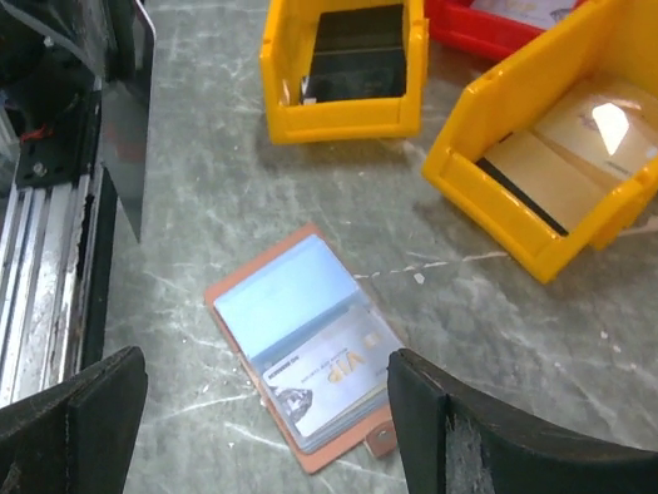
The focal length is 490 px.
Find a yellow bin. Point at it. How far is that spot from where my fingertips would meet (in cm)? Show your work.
Where the fingertips would meet: pixel (274, 353), depth ≈ 14.9 cm
Yellow bin: pixel (291, 28), depth ≈ 42.4 cm
Ahead = object depth - fingertip depth = 42.4 - 14.9 = 27.5 cm
Right of the fingertips ≈ 0.8 cm
Down from the fingertips ≈ -25.0 cm
Total distance = √(ahead² + right² + down²) = √(27.5² + 0.8² + (-25.0)²) = 37.2 cm
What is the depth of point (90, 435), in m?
0.107
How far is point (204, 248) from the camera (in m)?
0.414
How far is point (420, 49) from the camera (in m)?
0.347
